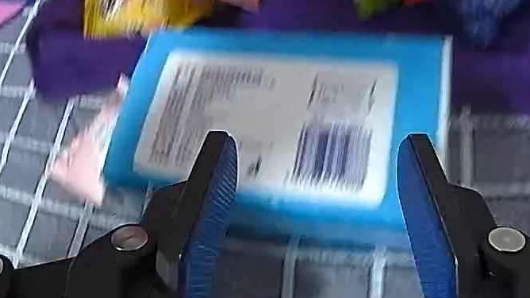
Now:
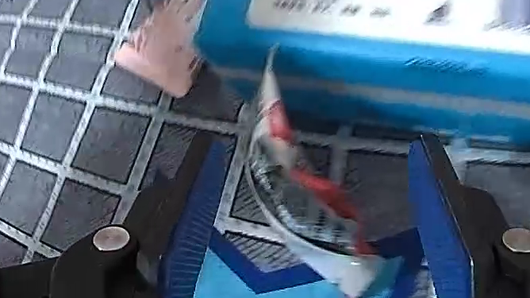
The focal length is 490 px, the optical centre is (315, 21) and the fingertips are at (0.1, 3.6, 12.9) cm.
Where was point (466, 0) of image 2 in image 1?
[273, 158]
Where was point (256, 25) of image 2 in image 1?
[138, 171]
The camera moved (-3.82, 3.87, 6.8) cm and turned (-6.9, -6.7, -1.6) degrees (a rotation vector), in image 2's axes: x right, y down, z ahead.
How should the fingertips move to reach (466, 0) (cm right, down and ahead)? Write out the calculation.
In image 1: (273, 158)
Lens distortion: small
Corrected for the turn = (273, 158) rotated by (6.9, 6.7, 1.6) degrees = (328, 95)
Disparity in x = 328 − 466 = -138 px
Pixels from centre = 328 − 315 = 13 px
Depth = (focal length × move right − pixels from centre × move ahead) ÷ disparity = (490 × (-3.82) − 13 × 6.8) ÷ (-138) = (-1871.8 − 88.4) ÷ (-138) = -1960.2 ÷ (-138) = 14.2 cm
Right of the camera = (x − centre x) × depth ÷ focal length = (466 − 315) × 14.2 ÷ 490 = 4.4 cm
Down from the camera = (y − centre y) × depth ÷ focal length = (0 − 21) × 14.2 ÷ 490 = -0.6 cm
From the fingertips = (right, down, depth) − fingertips = (4.4, -0.6, 14.2) − (0.1, 3.6, 12.9) = (4.3, -4.2, 1.3) cm
Between the fingers? no
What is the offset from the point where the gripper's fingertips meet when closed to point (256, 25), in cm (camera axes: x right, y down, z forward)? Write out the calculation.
In image 1: (138, 171)
Lens distortion: too large to triangulate
Depth by eye ≈ 15.1 cm
Right of the camera = (x − centre x) × depth ÷ focal length = (256 − 315) × 15.1 ÷ 490 = -1.8 cm
Down from the camera = (y − centre y) × depth ÷ focal length = (25 − 21) × 15.1 ÷ 490 = 0.1 cm
From the fingertips = (right, down, depth) − fingertips = (-1.8, 0.1, 15.1) − (0.1, 3.6, 12.9) = (-1.9, -3.5, 2.2) cm
Between the fingers? no
